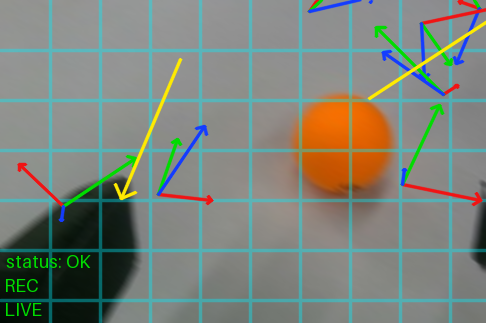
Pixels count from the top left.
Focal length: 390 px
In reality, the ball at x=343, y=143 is 3.8 cm wide.
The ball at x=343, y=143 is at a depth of 14.2 cm.
